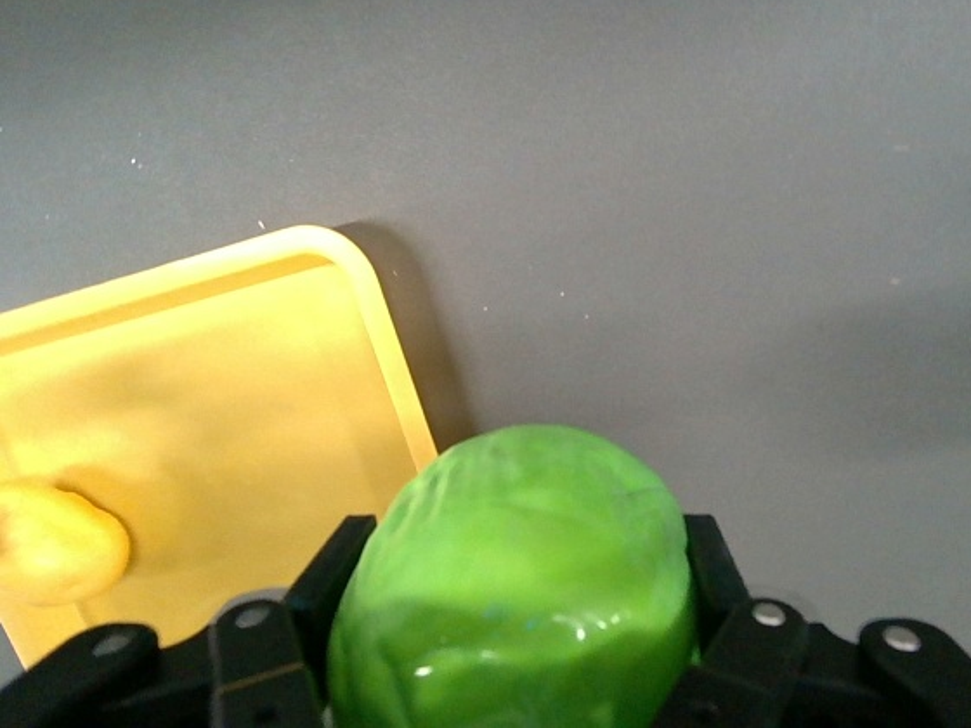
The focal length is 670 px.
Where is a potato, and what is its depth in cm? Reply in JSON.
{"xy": [52, 541], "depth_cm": 38.1}
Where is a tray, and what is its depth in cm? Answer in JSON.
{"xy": [207, 401], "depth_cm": 39.5}
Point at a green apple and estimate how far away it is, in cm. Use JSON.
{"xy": [510, 564], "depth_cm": 11.3}
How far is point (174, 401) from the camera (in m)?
0.398
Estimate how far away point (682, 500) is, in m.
0.367
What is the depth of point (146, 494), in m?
0.417
